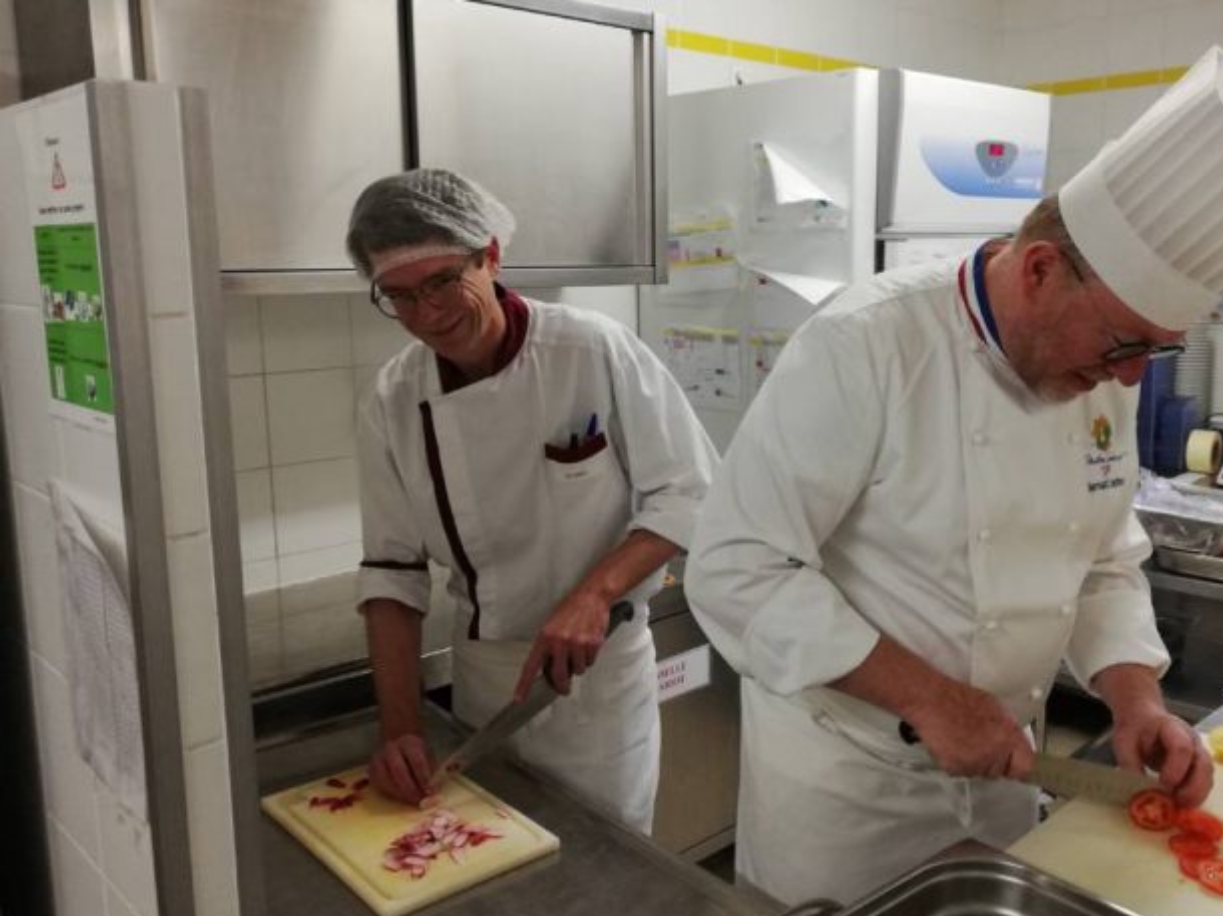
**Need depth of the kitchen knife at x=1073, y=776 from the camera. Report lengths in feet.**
6.8 feet

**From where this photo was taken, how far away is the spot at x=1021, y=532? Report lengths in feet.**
6.8 feet

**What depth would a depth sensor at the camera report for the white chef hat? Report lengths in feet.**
6.2 feet

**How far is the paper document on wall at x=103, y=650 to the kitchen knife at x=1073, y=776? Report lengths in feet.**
3.6 feet

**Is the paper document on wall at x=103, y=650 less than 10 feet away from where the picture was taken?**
yes

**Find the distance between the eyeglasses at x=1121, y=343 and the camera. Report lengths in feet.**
6.3 feet

